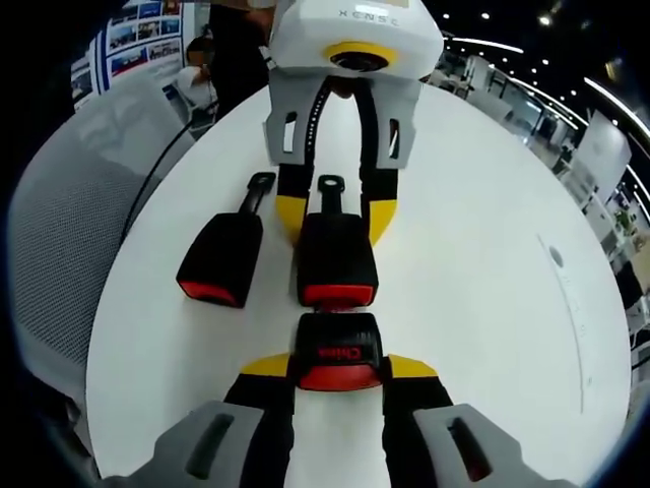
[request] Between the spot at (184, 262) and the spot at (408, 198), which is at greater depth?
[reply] the spot at (408, 198)
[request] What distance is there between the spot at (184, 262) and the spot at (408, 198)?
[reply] 23.3 cm
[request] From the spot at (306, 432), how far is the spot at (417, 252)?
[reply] 17.4 cm
